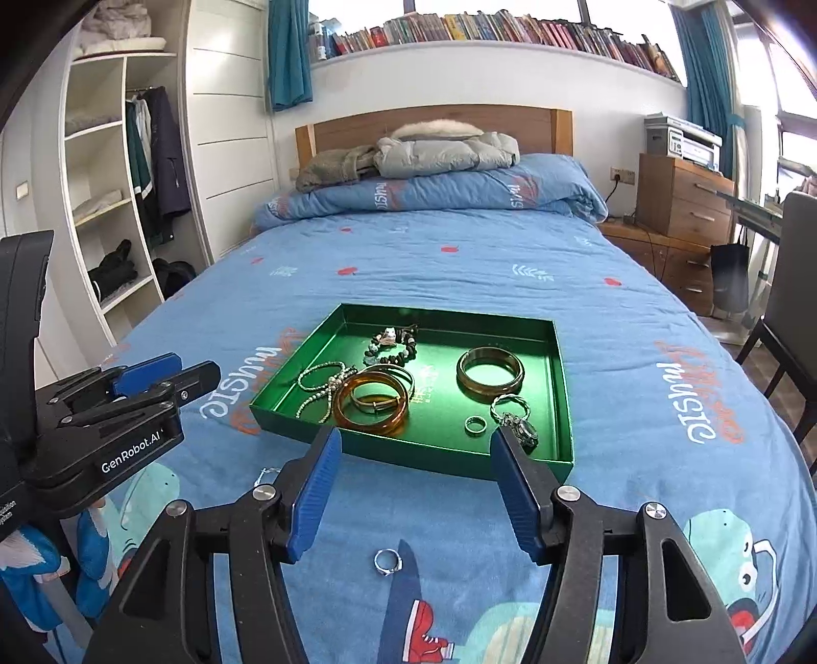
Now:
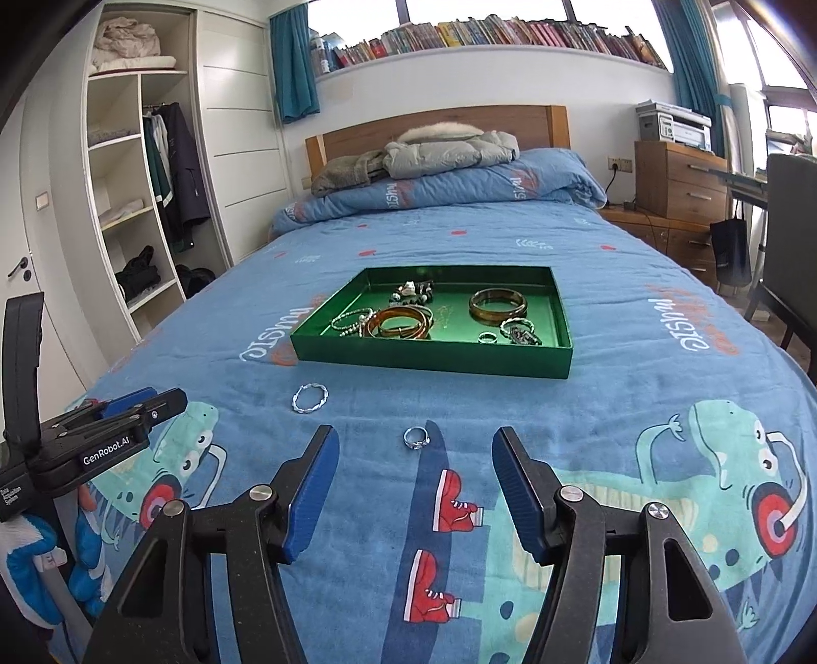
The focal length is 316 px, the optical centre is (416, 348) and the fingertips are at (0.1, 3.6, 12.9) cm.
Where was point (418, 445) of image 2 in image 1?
[389, 573]
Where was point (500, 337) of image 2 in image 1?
[490, 424]
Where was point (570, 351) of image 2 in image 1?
[570, 454]
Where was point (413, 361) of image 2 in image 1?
[389, 454]
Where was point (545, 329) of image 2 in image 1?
[542, 411]
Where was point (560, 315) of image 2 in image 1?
[561, 390]
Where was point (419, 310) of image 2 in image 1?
[399, 376]
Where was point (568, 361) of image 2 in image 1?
[567, 470]
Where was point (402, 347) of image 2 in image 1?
[375, 443]
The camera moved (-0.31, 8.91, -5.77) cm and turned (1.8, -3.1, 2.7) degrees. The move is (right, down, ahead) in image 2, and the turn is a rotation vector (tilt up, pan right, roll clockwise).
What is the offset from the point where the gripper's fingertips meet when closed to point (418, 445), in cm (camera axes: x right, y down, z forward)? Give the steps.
Match in image 1: (389, 573)
Lens distortion: too large to triangulate
Depth by eye ≈ 23.5 cm
Right of the camera ≈ 0.2 cm
Down from the camera ≈ 7.5 cm
From the fingertips = (right, down, depth) - fingertips = (0.2, 7.5, 23.5) - (0.1, 3.6, 12.9) = (0.1, 3.9, 10.6) cm
Would closing now pinch that exact spot? no
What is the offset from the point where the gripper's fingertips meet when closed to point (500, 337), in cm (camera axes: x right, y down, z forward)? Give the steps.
Match in image 1: (490, 424)
Lens distortion: small
With the camera's turn undone = (490, 424) rotated by (-1.8, 3.1, -2.7) degrees = (513, 432)
Shift in y = 432 - 337 = 95 px
Pixels from centre = 432 - 348 = 84 px
Depth = (focal length · move down - pixels from centre · move ahead) / shift = (316 · 8.91 - 84 · (-5.77)) / 95 = (2815.56 - (-484.68)) / 95 = 3300.24 / 95 = 34.7 cm
Right of the camera ≈ 9.5 cm
Down from the camera ≈ -1.2 cm
From the fingertips = (right, down, depth) - fingertips = (9.5, -1.2, 34.7) - (0.1, 3.6, 12.9) = (9.4, -4.8, 21.8) cm
Would closing now pinch that exact spot? no
